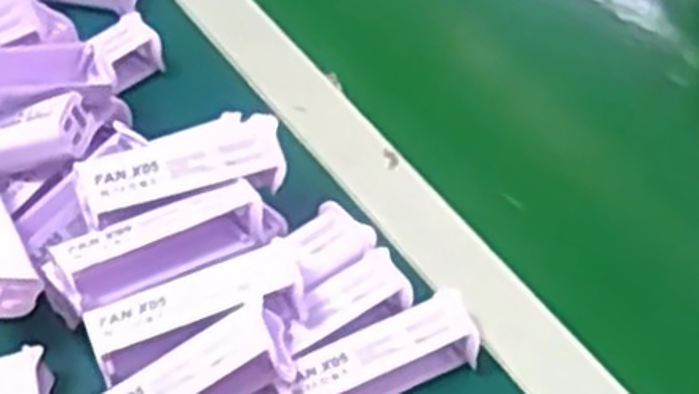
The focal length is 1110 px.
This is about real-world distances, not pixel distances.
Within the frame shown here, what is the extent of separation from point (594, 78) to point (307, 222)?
1.885m

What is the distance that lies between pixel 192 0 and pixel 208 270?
11.22 inches

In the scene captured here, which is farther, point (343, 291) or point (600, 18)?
point (600, 18)

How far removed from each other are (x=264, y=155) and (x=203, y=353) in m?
0.113

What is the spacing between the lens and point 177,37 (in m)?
0.705

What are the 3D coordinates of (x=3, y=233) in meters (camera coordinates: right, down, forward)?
(-0.166, 0.018, 0.536)

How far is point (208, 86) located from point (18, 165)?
0.140 m

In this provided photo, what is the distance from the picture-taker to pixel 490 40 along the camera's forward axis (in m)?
2.513

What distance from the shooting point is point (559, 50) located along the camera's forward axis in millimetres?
2461

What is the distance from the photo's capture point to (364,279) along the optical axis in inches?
21.29

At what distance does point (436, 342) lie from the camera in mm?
518

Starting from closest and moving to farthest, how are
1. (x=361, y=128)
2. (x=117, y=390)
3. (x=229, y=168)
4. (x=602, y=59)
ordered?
(x=117, y=390), (x=229, y=168), (x=361, y=128), (x=602, y=59)

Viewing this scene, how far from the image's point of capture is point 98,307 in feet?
1.693

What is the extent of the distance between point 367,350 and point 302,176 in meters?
0.137

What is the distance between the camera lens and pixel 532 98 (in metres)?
2.437

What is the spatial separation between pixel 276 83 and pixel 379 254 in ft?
0.558

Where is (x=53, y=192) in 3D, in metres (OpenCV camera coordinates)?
(-0.149, -0.002, 0.558)

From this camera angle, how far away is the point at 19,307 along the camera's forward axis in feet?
1.678

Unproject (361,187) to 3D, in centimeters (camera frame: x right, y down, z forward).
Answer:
(0.7, -0.5, 63.2)

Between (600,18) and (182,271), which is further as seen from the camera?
(600,18)

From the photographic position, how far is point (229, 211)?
540 mm

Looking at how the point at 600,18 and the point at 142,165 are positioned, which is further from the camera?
the point at 600,18

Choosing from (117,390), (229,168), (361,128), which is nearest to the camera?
(117,390)
